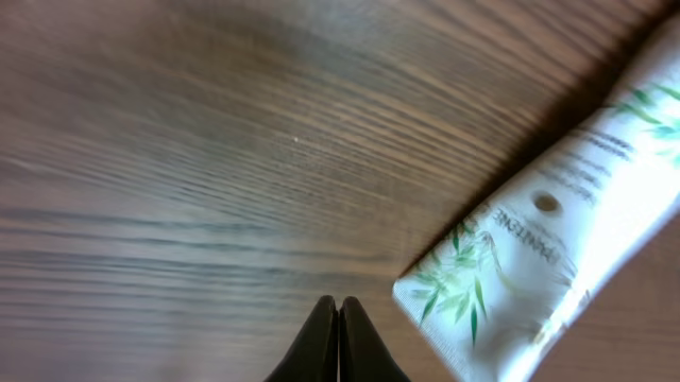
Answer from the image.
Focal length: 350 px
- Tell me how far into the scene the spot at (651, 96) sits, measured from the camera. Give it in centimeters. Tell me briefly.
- 15.7cm, roughly.
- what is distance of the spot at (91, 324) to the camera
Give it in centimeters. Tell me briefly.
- Maybe 17.5cm.
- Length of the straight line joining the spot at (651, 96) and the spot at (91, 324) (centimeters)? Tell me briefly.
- About 29.3cm, straight-line.
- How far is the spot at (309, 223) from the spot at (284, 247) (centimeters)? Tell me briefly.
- approx 1.9cm
